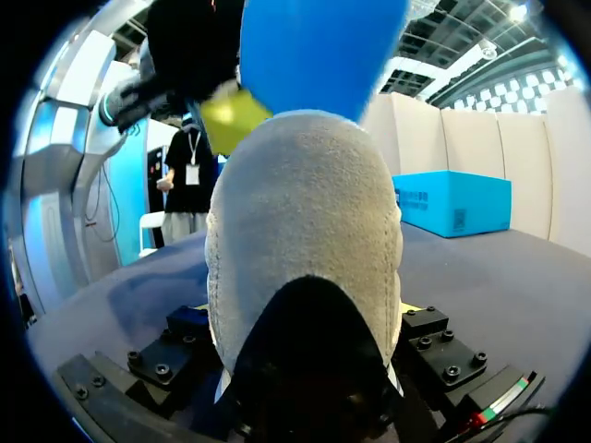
For this image, is the camera closer to the surface at [439, 155] or not, when compared with the surface at [391, 245]?
1) Yes
2) No
2) No
What depth does the camera see the surface at [230, 251] at?
1) 2.4 in
2) 4.3 in
1) 2.4 in
Distance of the surface at [218, 271] from the lens?
1) 2.4 in
2) 3.8 in
1) 2.4 in
What distance separates the surface at [218, 271] from the surface at [162, 251]?
1) 16.1 in
2) 26.4 in
1) 16.1 in
What depth does the camera see the surface at [404, 95] at?
1) 13.7 in
2) 28.4 in
3) 122.5 in
4) 59.0 in
4) 59.0 in
how far away is the surface at [162, 251] from the camera in this shot
1) 13.5 in
2) 8.0 in
3) 22.9 in
4) 4.7 in
1) 13.5 in
distance camera the surface at [407, 108]
1) 60.6 in
2) 98.2 in
3) 37.4 in
4) 23.1 in
1) 60.6 in
